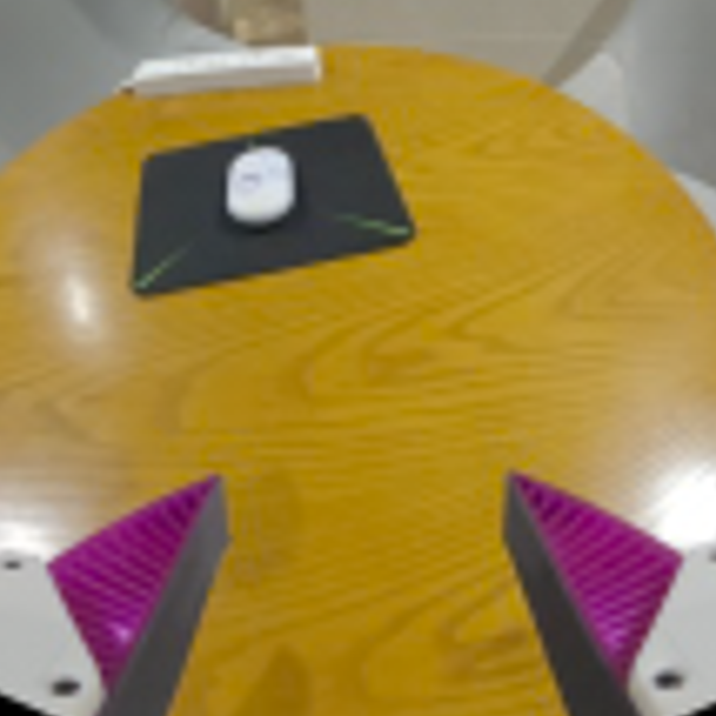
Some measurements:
farther one between the surface at (324, 157) and the surface at (699, 317): surface at (324, 157)
farther from camera (the surface at (331, 224) vs the surface at (471, 471)): surface at (331, 224)
spatial distance the surface at (331, 224) to the surface at (471, 471) (centimeters): 24.8
the surface at (103, 271) distance from the surface at (699, 317) (centimeters): 51.0
closest between the surface at (398, 565) and the surface at (103, 271): surface at (398, 565)
distance from camera to the surface at (458, 511) (centimeters): 35.4
distance between the surface at (458, 511) and the surface at (324, 157) (centimeters): 36.6
